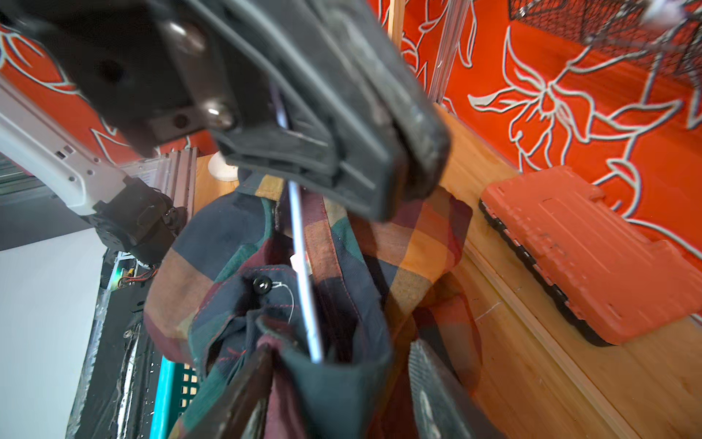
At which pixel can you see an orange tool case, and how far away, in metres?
(577,243), 0.377 metres

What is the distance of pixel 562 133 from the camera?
19.20 inches

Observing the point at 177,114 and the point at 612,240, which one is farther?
the point at 612,240

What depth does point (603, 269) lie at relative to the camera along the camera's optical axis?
351 mm

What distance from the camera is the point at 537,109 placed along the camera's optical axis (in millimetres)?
523

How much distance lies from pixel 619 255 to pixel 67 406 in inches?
30.95

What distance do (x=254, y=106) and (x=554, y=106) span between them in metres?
0.634

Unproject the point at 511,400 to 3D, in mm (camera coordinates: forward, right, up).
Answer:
(310, 212, -219)

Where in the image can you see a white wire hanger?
[302,262]

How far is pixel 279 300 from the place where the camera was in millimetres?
155

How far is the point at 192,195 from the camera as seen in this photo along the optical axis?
54.6 centimetres

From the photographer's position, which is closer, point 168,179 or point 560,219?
point 560,219

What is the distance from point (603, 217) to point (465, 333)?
37.4 cm

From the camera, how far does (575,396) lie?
0.310 metres

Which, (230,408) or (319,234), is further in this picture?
(319,234)

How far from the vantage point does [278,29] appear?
43mm

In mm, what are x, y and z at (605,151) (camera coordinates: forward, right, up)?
(433, 463, 102)

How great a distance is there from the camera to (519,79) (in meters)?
0.543

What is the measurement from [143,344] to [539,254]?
0.609 metres
